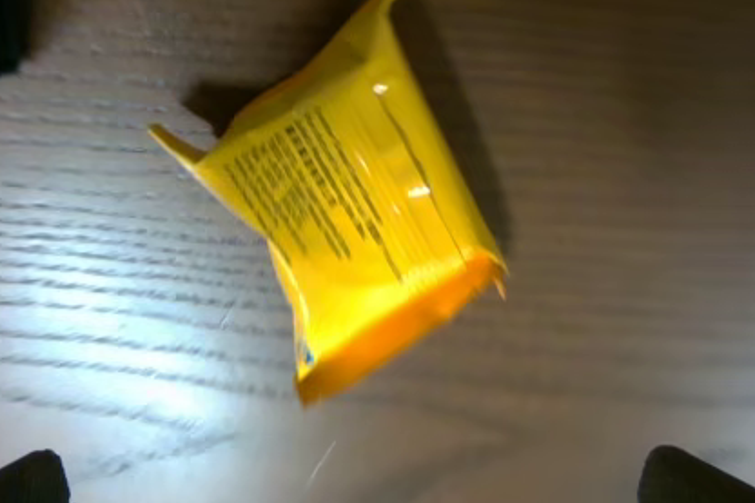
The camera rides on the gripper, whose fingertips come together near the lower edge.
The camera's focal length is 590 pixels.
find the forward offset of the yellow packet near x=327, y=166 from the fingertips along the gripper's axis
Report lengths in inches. About 1.6 in
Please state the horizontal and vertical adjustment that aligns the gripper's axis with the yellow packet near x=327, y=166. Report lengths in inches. 0.1 in to the left / 1.7 in up
